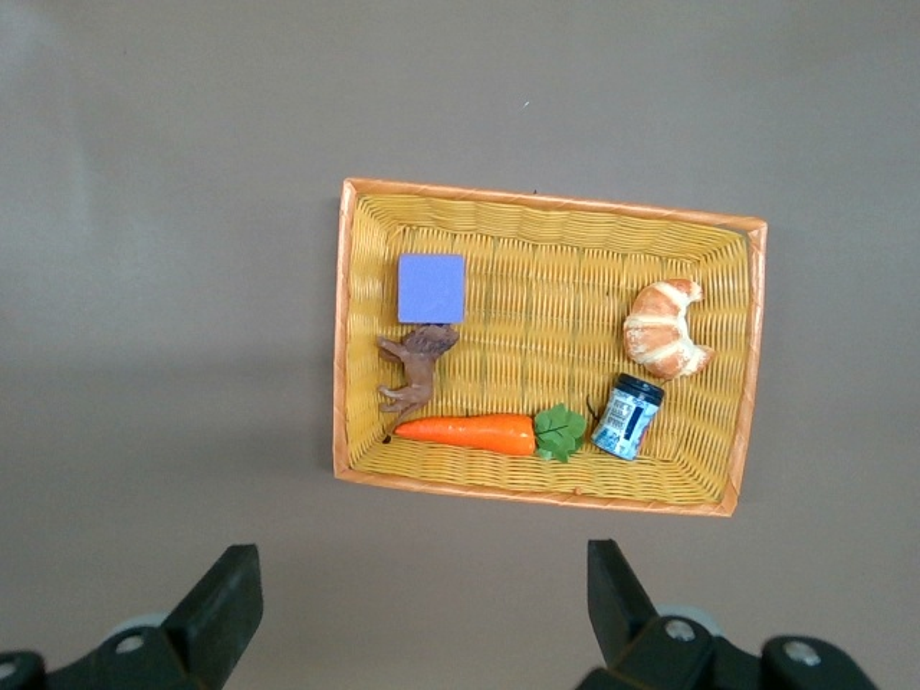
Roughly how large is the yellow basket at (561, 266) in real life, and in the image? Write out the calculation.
True size ≈ 39.5 cm
Edges: (336, 329), (757, 369)
Size in pixels = sqrt((757 - 336)^2 + (369 - 329)^2) = 423 px
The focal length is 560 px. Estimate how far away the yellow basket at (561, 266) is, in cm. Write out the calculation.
Distance from the camera = focal length * true size / size in pixels = 560 * 39.5 / 423 = 52.3 cm
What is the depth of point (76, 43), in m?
0.558
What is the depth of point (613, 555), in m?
0.136
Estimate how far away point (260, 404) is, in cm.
58.6
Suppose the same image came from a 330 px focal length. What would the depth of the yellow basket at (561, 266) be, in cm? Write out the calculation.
Distance from the camera = focal length * true size / size in pixels = 330 * 39.5 / 423 = 30.8 cm
